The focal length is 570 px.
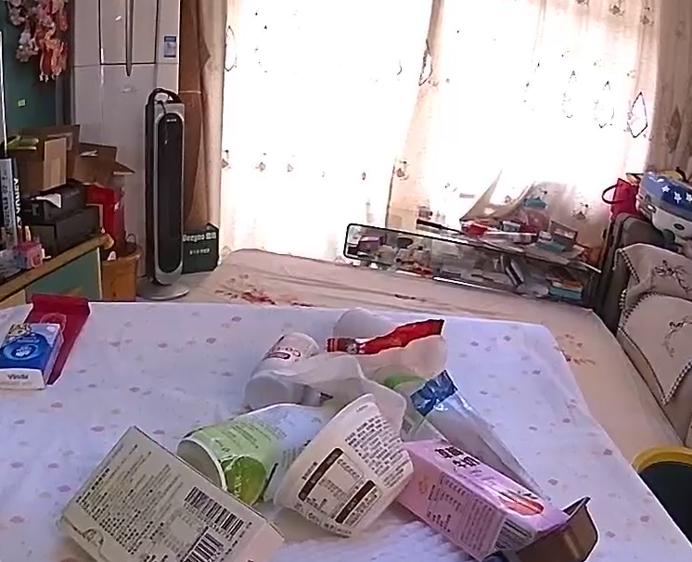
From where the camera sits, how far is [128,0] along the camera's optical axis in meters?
2.324

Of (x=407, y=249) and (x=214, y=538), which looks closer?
(x=214, y=538)

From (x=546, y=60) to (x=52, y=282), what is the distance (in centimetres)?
255.0

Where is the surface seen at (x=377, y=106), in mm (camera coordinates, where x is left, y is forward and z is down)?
(-188, 2912, -920)

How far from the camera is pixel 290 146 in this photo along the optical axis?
9.821ft

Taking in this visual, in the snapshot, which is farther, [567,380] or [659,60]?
[659,60]

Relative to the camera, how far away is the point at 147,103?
236.9 centimetres

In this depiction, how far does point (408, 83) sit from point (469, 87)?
0.315 m

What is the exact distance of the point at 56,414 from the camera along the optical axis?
420 mm

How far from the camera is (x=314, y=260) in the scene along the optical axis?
2.766m

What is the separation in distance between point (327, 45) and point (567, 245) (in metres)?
1.552

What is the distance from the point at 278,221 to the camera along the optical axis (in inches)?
122.09

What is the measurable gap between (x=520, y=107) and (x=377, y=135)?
2.561 ft

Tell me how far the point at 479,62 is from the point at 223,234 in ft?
5.467

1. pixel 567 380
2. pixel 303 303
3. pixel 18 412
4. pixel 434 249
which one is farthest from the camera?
pixel 434 249

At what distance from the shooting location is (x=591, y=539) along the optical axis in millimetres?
299

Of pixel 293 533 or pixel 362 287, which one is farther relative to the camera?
pixel 362 287

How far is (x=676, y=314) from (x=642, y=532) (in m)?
1.773

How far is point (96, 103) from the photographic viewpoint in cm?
241.1

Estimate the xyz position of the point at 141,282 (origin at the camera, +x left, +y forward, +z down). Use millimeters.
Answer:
(953, 2576, -12)

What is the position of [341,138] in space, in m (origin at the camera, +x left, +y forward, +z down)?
(0.002, 2.973, -0.755)

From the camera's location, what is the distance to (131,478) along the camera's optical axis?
0.972 ft

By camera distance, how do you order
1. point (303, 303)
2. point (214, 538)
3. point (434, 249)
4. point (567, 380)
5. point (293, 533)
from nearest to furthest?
point (214, 538)
point (293, 533)
point (567, 380)
point (303, 303)
point (434, 249)
